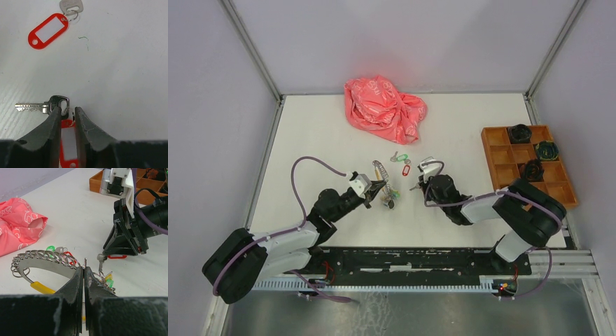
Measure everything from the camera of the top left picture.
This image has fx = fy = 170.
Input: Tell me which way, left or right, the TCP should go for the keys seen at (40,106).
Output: Left
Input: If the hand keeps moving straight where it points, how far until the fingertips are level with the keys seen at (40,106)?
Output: 10mm
